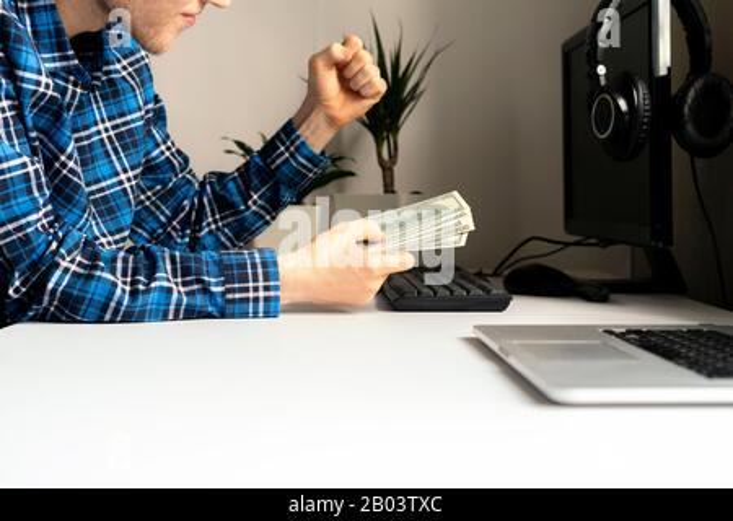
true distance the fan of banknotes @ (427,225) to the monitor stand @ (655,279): 40 cm
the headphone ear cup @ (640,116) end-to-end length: 10 cm
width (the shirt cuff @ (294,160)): 9 cm
